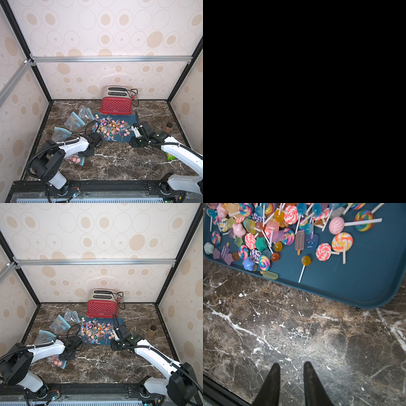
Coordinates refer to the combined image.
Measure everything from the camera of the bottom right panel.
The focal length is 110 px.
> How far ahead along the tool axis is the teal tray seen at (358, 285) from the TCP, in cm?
10.2 cm
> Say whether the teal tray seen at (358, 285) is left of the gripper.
no
